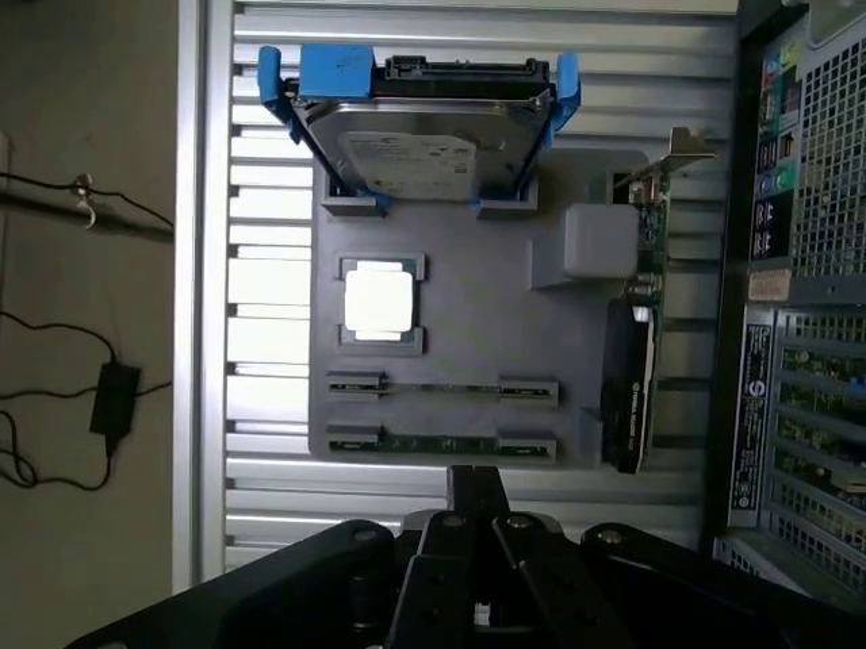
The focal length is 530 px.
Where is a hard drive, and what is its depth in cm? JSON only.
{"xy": [407, 129], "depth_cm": 21.6}
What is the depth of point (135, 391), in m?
1.222
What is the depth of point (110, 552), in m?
1.261
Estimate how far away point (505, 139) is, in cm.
22.6
